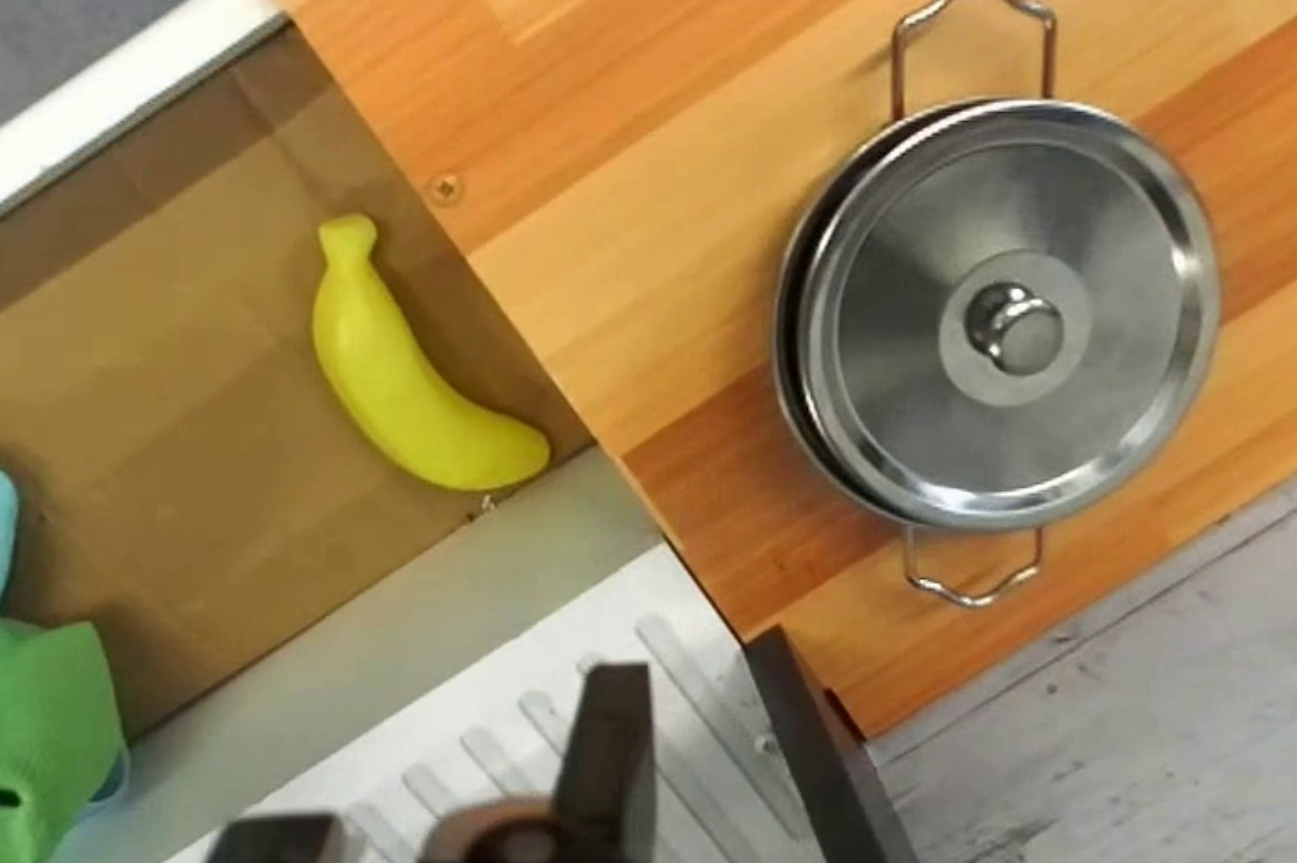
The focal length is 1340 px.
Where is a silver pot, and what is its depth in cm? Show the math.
Pixel: (1001, 269)
Edges: (796, 434), (1155, 148)
Size in the image = √((1155 − 796)² + (434 − 148)²) = 459 px
True size ≈ 9.6 cm
Depth = focal length × true size / size in the image = 1340 × 9.6 / 459 = 28.0 cm
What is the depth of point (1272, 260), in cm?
33.9
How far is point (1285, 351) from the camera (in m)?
0.349
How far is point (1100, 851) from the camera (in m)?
0.297
